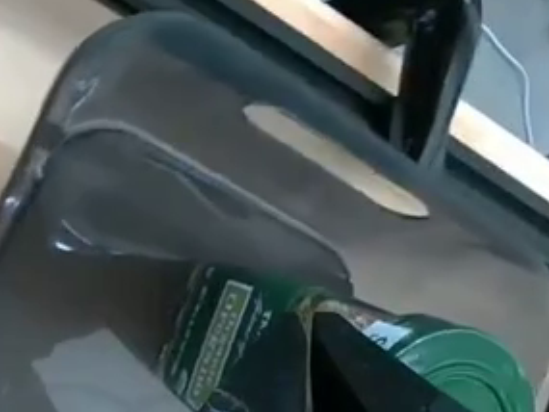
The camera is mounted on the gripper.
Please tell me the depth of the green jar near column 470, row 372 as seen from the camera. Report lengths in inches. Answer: 4.6 in
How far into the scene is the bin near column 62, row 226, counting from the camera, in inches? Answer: 7.4 in
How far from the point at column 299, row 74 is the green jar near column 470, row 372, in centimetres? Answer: 11.9 cm
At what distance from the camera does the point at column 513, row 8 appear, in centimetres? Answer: 140.4 cm
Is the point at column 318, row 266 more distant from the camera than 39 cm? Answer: No
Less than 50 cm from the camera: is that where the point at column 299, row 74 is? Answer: Yes
